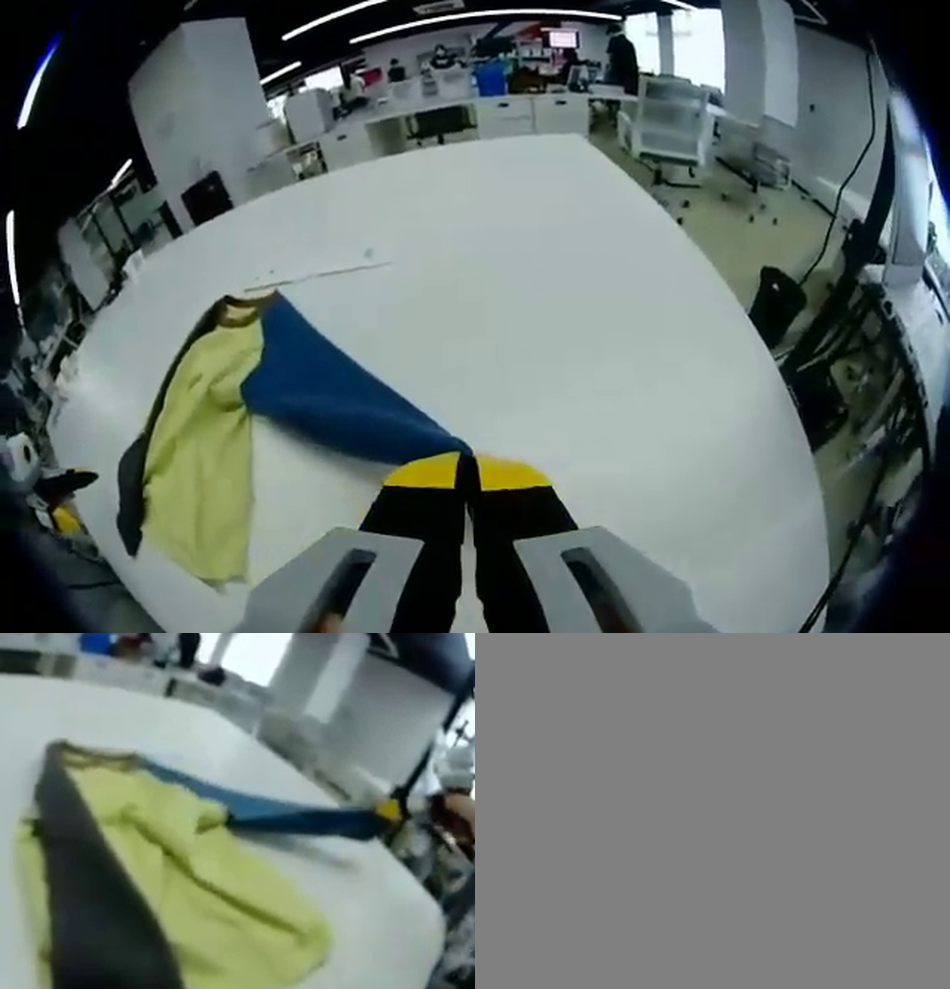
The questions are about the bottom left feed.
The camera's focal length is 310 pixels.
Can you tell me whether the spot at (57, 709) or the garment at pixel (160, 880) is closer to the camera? the garment at pixel (160, 880)
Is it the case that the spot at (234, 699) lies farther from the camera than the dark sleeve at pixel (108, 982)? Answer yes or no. yes
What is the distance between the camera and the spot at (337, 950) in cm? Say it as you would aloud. thirty-two centimetres
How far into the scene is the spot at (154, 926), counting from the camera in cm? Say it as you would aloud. nineteen centimetres
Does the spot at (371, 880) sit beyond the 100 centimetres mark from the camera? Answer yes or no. no
